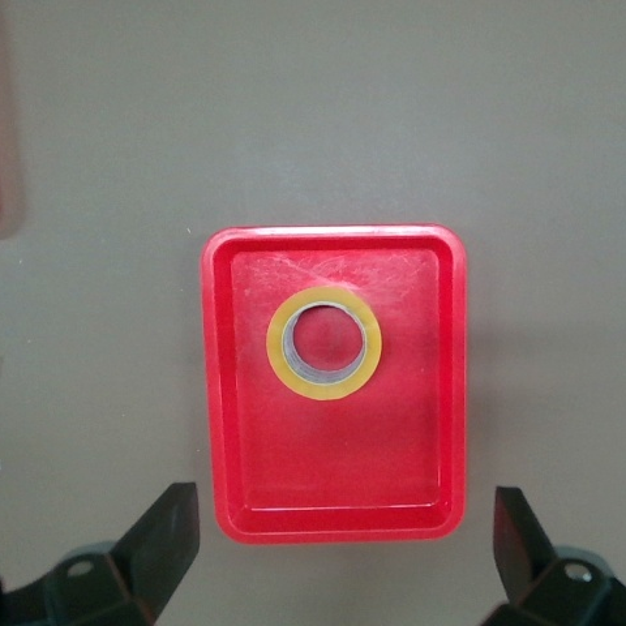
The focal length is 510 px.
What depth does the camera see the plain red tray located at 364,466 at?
I'd say 557mm.
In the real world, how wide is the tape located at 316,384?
I'd say 111mm.
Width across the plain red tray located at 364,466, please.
roughly 264mm
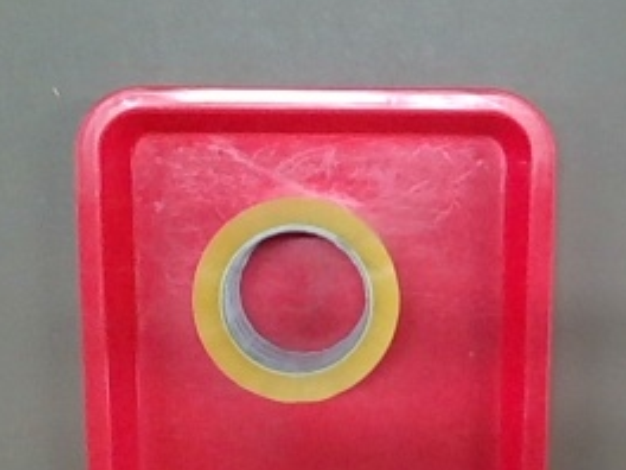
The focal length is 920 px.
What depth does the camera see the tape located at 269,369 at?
I'd say 498mm.
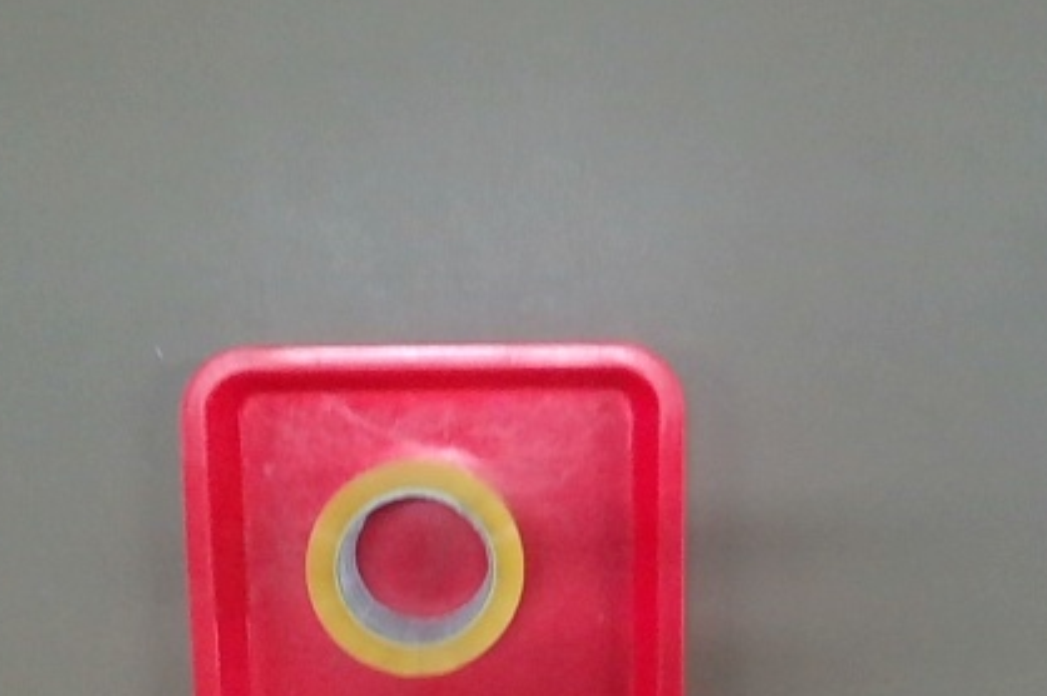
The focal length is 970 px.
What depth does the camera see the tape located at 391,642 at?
I'd say 499mm.
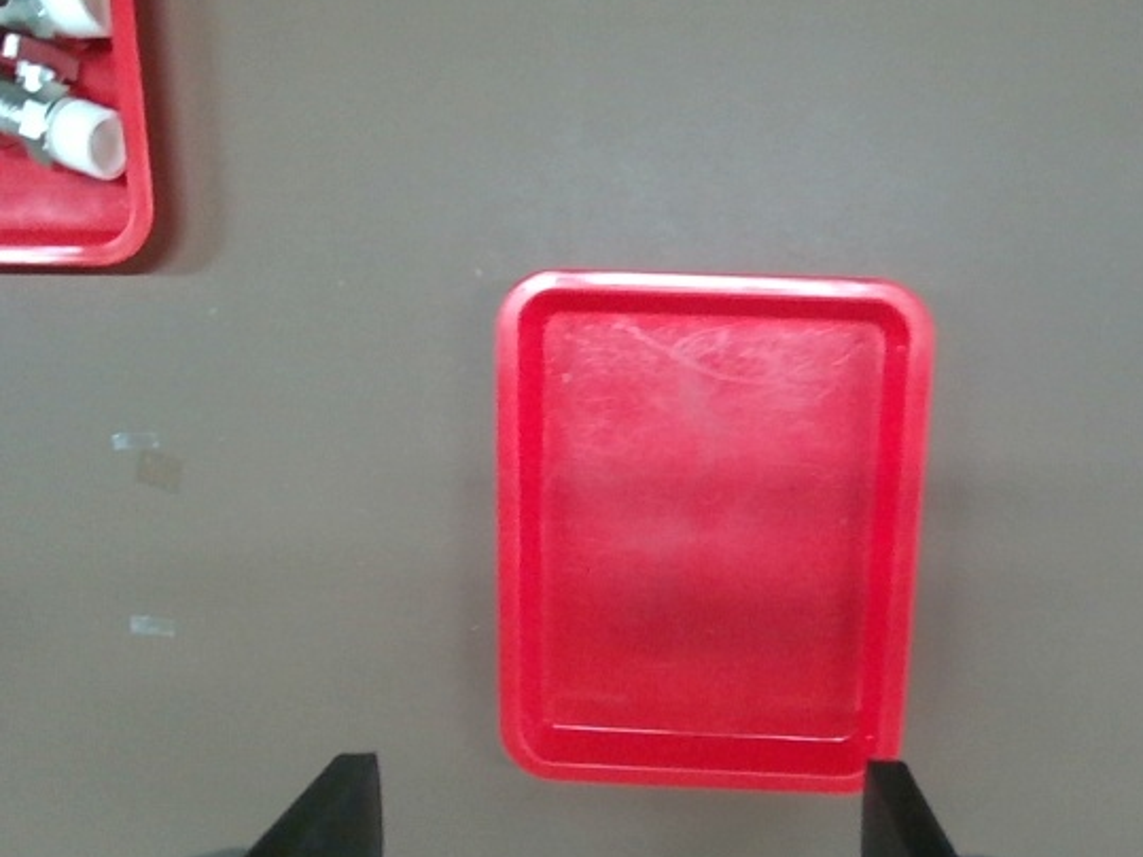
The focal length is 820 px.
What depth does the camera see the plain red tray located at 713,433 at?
I'd say 534mm.
